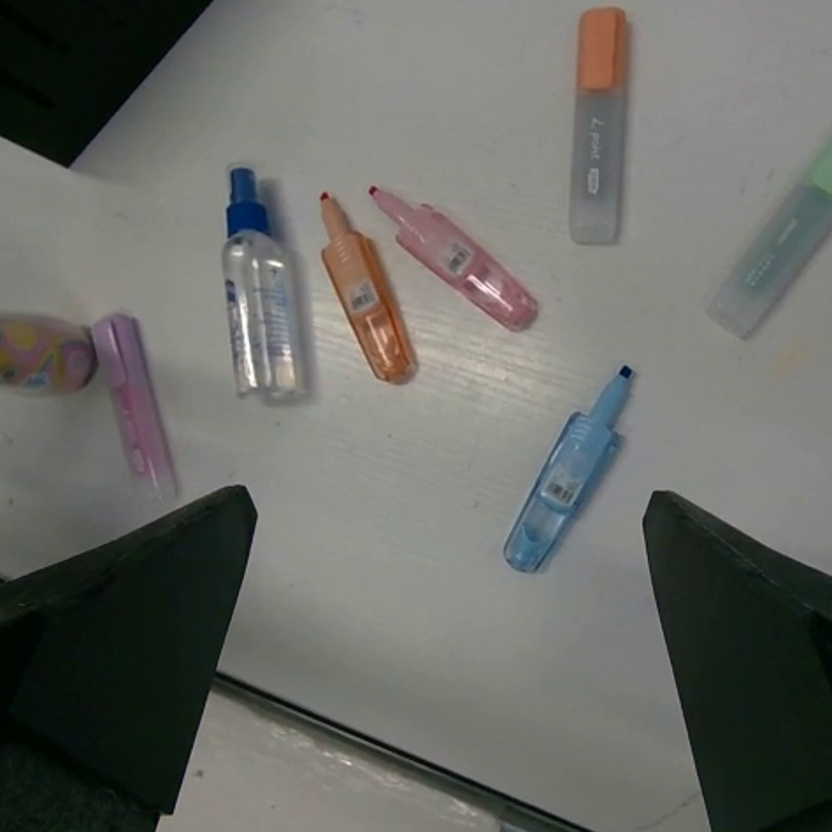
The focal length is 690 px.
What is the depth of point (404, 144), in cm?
37.8
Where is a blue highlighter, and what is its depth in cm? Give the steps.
Location: (587, 446)
Endpoints: (516, 569), (630, 370)
Apparent size = √((630 - 516)² + (569 - 370)²) = 229 px
Physical size ≈ 11.3 cm
Distance = focal length × physical size / apparent size = 690 × 11.3 / 229 = 34.0 cm
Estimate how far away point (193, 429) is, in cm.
40.3
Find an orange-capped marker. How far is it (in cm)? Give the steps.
Location: (353, 264)
Endpoints: (322, 194), (401, 381)
Apparent size = √((401 - 322)² + (381 - 194)²) = 203 px
Physical size ≈ 11.6 cm
Distance = focal length × physical size / apparent size = 690 × 11.6 / 203 = 39.4 cm
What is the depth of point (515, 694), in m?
0.350
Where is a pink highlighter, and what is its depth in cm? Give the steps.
Location: (430, 236)
Endpoints: (371, 188), (532, 321)
Apparent size = √((532 - 371)² + (321 - 188)²) = 209 px
Physical size ≈ 11.6 cm
Distance = focal length × physical size / apparent size = 690 × 11.6 / 209 = 38.3 cm
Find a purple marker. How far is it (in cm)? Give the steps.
Location: (123, 367)
Endpoints: (111, 317), (156, 497)
Apparent size = √((156 - 111)² + (497 - 317)²) = 186 px
Physical size ≈ 11.1 cm
Distance = focal length × physical size / apparent size = 690 × 11.1 / 186 = 41.2 cm
